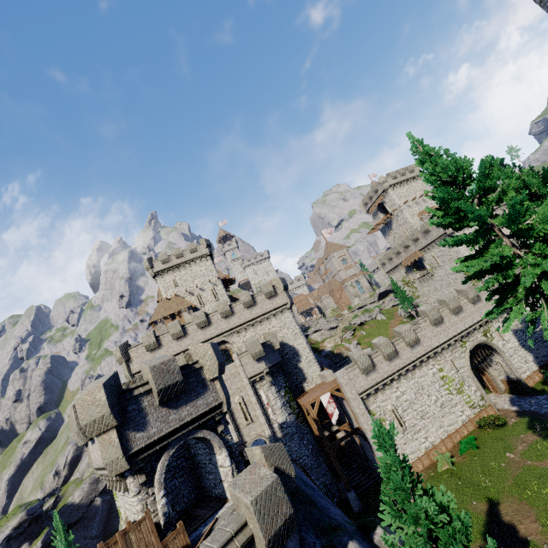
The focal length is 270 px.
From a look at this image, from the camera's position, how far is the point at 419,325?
29938mm

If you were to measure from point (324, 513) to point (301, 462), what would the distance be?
14852 millimetres

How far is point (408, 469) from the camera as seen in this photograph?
793cm

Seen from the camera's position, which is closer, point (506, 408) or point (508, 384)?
point (506, 408)

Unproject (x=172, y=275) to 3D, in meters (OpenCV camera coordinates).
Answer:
(-17.51, 0.22, 47.28)

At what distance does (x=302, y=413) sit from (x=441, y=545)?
83.5 ft

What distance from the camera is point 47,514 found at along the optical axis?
49.0 meters

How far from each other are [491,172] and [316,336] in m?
58.0

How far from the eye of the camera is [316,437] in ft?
92.8

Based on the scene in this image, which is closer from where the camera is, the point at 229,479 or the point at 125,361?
the point at 229,479

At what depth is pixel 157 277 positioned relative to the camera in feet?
154

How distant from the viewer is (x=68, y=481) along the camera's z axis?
62469 millimetres

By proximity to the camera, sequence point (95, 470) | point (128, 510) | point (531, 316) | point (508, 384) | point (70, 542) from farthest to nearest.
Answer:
point (70, 542)
point (508, 384)
point (95, 470)
point (128, 510)
point (531, 316)

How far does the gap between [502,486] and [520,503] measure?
188 cm

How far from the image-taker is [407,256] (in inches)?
2174

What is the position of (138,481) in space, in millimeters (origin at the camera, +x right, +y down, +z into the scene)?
(-5654, 8650, 11414)

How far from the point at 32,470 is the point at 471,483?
328 feet

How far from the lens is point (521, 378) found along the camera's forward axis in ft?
97.3

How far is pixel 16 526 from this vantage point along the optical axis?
1726 inches

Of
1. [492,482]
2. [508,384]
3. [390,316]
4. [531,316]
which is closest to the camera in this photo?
[531,316]

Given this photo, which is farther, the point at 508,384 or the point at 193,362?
the point at 508,384

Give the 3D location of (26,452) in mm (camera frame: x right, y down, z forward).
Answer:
(-66490, 48053, 73750)

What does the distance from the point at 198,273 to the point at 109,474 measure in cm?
3830
